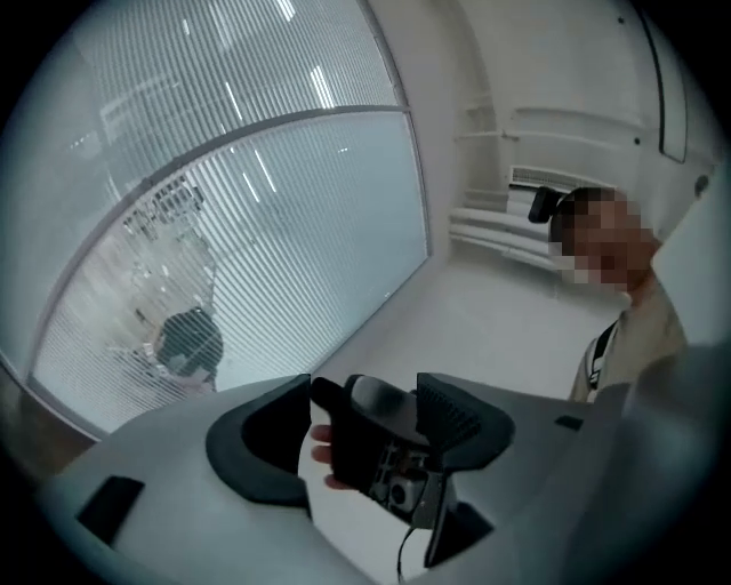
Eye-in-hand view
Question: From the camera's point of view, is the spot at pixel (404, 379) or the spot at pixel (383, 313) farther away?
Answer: the spot at pixel (383, 313)

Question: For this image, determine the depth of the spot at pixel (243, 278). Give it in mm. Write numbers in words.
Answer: five hundred seventy-four millimetres

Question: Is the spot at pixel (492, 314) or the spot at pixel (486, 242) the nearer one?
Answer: the spot at pixel (492, 314)

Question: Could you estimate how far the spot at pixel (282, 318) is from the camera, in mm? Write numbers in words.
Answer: seven hundred thirty-three millimetres

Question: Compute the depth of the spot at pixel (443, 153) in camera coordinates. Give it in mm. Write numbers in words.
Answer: one thousand eighty-seven millimetres

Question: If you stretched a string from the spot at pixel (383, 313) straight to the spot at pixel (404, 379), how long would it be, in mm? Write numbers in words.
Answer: four hundred sixty-five millimetres

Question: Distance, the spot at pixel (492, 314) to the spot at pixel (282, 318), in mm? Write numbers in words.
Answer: one thousand three hundred ninety-five millimetres

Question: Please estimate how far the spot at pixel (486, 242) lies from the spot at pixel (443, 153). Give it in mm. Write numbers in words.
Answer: eight hundred thirty-seven millimetres

